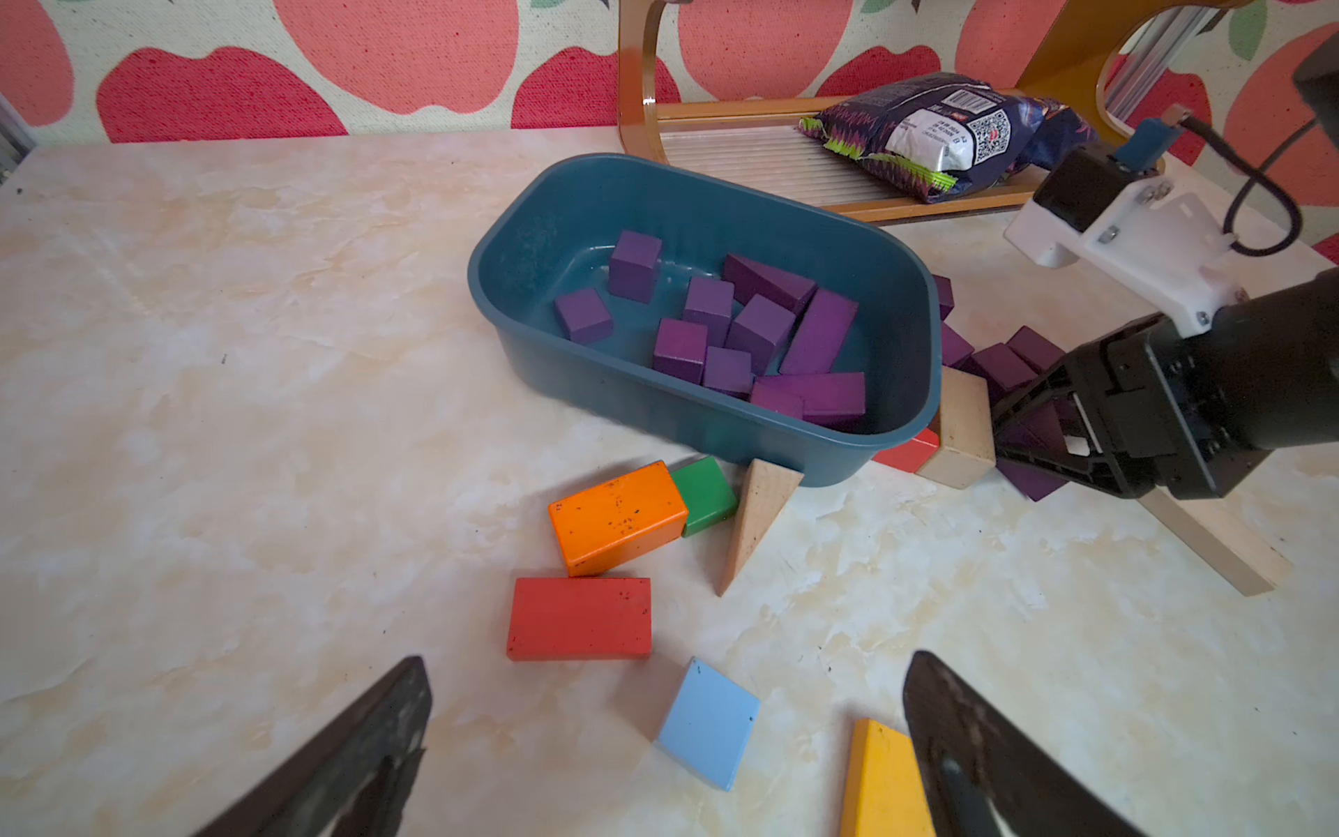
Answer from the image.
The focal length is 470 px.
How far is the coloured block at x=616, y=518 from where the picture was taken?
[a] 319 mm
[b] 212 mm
[b] 212 mm
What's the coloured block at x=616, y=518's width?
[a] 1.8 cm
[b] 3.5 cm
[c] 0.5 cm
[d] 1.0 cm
[b] 3.5 cm
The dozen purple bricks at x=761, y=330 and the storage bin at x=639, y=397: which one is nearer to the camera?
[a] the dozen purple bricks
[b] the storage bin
[b] the storage bin
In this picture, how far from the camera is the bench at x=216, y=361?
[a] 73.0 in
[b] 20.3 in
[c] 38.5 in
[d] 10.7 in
[d] 10.7 in
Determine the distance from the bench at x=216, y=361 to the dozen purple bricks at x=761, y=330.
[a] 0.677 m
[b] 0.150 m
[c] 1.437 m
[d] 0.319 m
[d] 0.319 m
